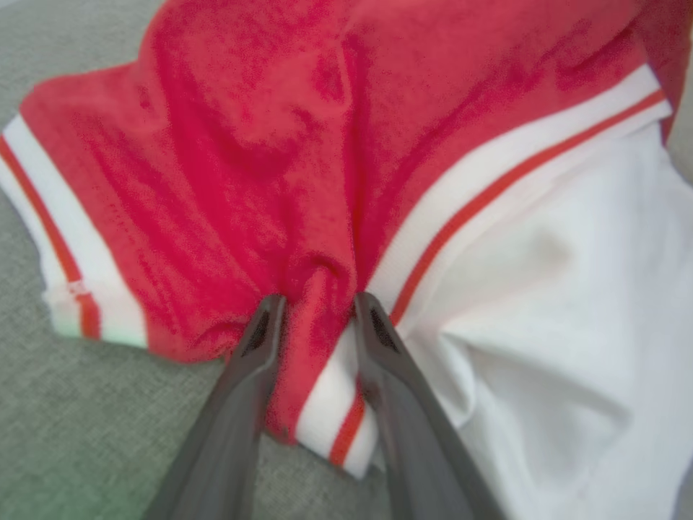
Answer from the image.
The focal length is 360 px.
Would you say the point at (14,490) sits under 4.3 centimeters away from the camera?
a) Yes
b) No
b)

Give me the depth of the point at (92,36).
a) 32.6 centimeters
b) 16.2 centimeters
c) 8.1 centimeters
b)

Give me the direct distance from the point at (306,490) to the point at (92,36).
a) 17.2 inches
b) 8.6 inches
b)

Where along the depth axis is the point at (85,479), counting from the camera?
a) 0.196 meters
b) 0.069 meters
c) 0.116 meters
b)

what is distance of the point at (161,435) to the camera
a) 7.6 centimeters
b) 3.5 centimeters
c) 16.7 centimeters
a)

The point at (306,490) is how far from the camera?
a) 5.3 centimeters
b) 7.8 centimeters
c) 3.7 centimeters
b)

